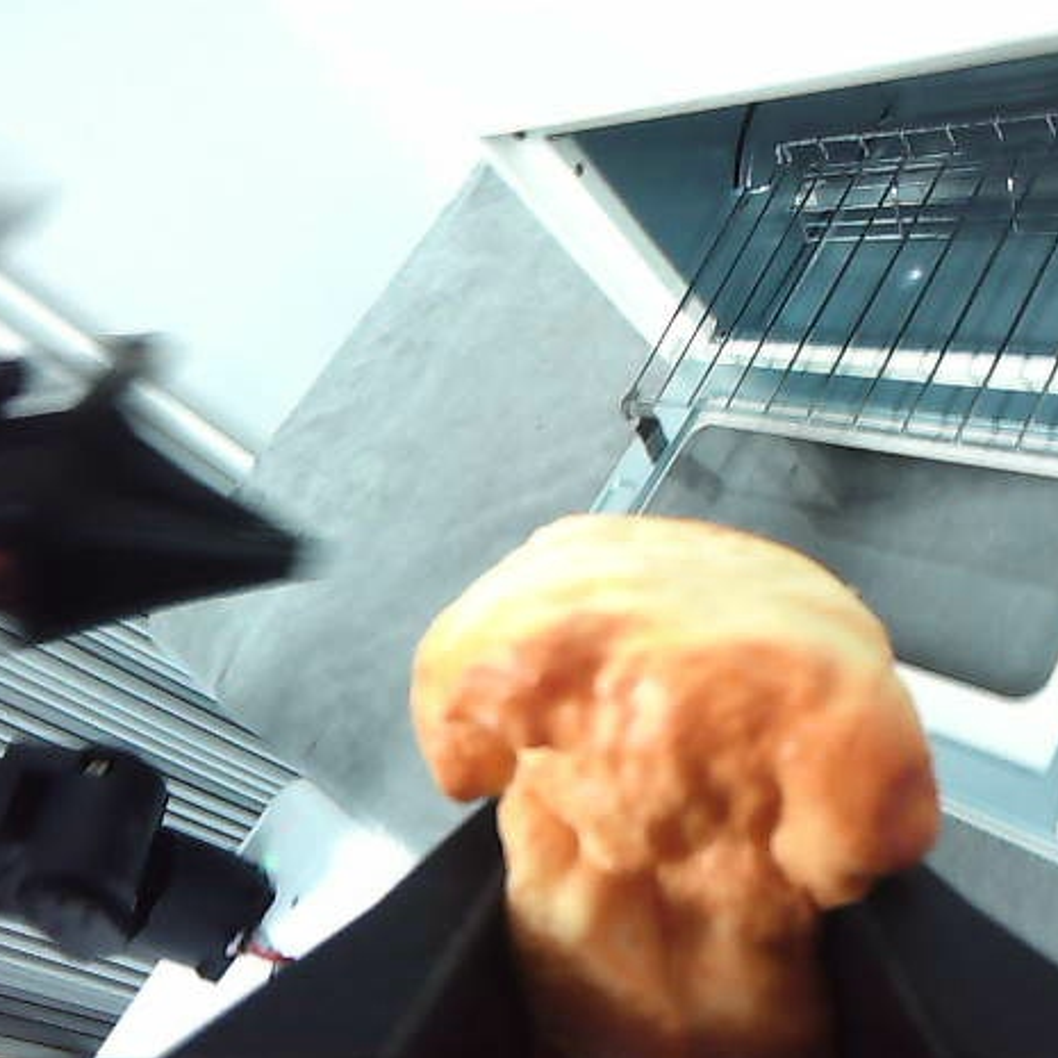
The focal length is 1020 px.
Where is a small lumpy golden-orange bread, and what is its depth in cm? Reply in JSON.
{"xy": [676, 747], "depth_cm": 8.0}
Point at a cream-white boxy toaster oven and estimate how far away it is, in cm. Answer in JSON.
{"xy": [827, 55], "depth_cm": 30.3}
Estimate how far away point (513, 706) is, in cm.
8.5
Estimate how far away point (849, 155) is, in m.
0.550
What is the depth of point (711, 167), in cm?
51.9
